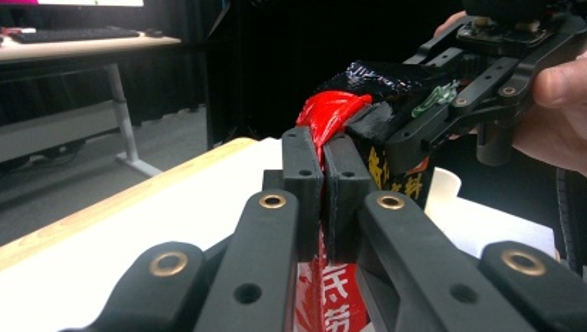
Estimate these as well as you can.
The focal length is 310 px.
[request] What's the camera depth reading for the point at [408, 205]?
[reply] 7.2 centimetres
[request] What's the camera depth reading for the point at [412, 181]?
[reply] 18.2 centimetres
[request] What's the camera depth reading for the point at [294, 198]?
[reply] 7.6 centimetres
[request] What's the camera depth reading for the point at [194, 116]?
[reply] 256.4 centimetres
